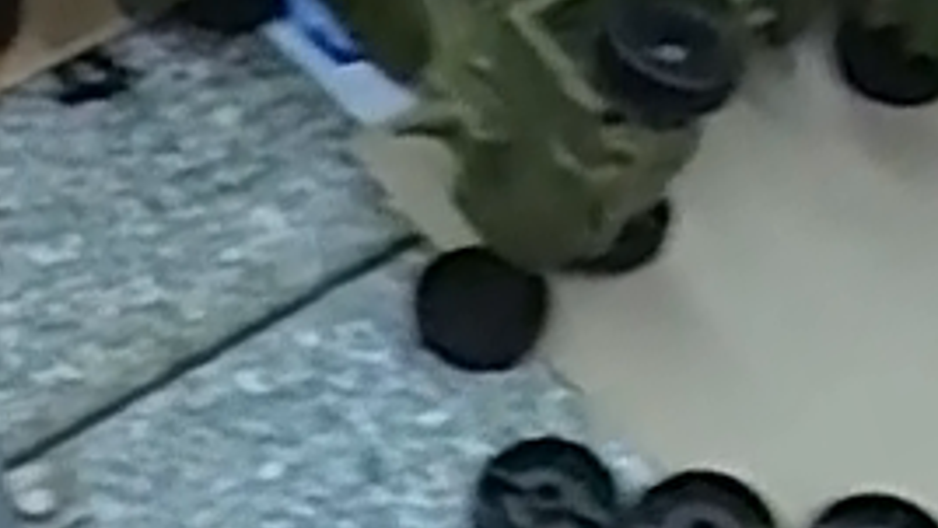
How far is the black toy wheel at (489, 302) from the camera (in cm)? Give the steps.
Endpoints: (412, 310), (549, 310)
Real span ≈ 4.4 cm
Span in pixels = 549 - 412 = 137 px
Focal length ≈ 2030 px
Depth = focal length · real span / span in pixels = 2030 · 4.4 / 137 = 65.2 cm
